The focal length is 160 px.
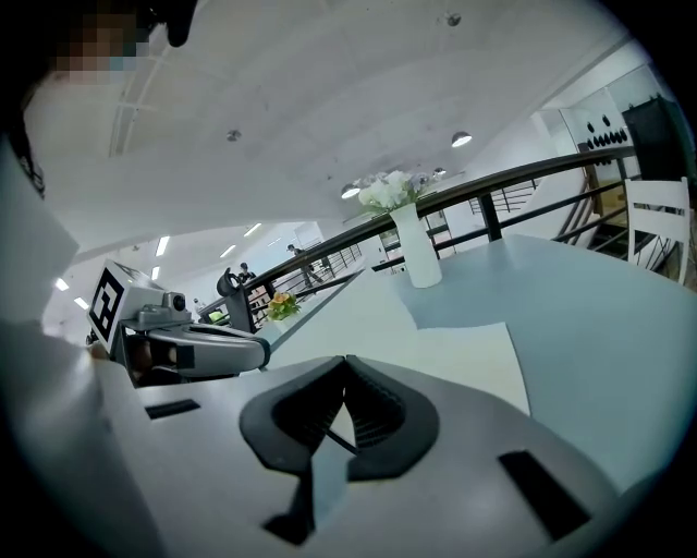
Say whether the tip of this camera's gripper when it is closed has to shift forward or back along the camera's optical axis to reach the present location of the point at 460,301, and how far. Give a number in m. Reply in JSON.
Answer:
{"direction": "forward", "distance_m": 0.211}

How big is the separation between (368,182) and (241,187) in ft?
11.167

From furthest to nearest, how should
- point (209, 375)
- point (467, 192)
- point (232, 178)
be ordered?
point (232, 178) > point (467, 192) > point (209, 375)

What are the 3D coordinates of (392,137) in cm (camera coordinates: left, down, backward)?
(-120.4, -379.2, -372.7)

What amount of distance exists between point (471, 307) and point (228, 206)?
11.793 ft

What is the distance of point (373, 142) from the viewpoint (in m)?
3.764

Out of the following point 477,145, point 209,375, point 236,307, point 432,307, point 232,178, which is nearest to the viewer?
point 209,375

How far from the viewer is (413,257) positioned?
456mm

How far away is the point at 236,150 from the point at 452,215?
6414 millimetres

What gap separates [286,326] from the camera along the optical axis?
0.497 m

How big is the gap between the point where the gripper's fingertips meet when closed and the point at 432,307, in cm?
30.7

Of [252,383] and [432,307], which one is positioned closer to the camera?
[252,383]

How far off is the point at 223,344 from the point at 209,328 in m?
0.075

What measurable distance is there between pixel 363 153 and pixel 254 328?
197.45 inches

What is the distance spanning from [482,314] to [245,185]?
12.606 feet

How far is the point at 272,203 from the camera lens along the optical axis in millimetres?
3514

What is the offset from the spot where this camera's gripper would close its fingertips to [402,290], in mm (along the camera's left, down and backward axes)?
(-176, -4, -402)

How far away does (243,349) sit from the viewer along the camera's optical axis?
119 mm

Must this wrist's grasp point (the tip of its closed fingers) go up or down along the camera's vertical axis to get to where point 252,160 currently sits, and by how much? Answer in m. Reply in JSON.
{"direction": "up", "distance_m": 2.348}

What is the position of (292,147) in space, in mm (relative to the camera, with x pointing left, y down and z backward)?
(1239, -2785, -2993)

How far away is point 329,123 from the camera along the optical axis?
2.808m

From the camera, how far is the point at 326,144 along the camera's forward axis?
11.014 ft

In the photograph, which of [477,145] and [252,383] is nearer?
[252,383]

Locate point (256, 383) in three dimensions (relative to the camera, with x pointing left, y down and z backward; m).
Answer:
(0.042, 0.049, -0.061)

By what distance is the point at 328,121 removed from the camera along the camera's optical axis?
273.7 centimetres

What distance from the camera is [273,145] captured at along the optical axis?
2.674 m

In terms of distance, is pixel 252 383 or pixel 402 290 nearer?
pixel 252 383
